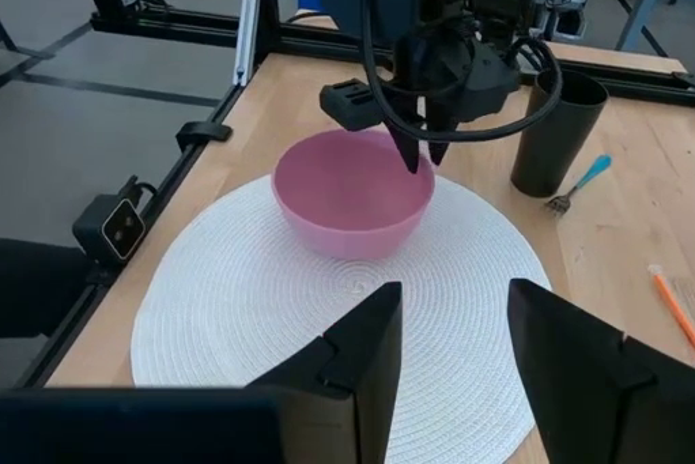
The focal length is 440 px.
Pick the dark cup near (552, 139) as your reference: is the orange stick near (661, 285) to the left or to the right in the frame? right
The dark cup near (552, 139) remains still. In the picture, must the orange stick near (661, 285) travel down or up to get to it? up
